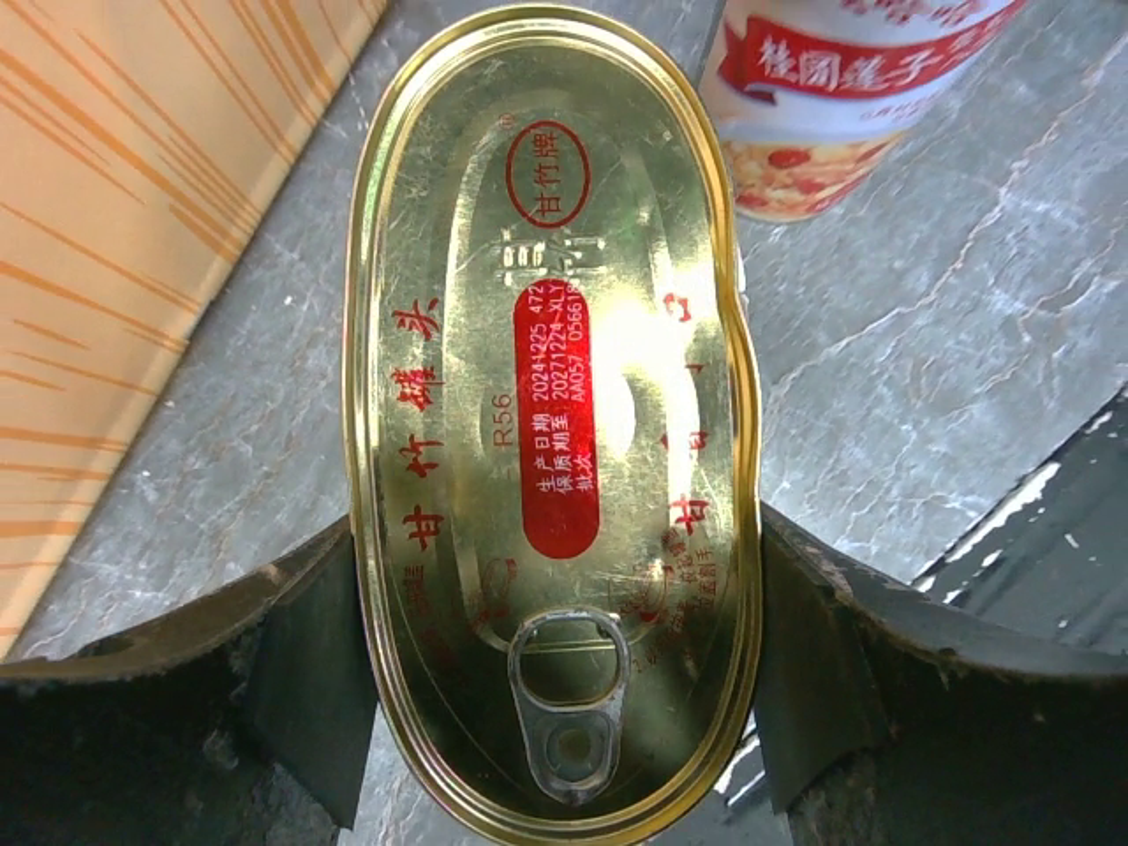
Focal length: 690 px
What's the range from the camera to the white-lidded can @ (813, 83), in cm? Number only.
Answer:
15.4
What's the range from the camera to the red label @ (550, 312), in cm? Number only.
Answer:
11.9
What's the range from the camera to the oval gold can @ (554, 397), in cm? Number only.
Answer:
11.6
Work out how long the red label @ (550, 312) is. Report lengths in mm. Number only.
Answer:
47
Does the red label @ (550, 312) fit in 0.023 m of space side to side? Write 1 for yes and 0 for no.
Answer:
1
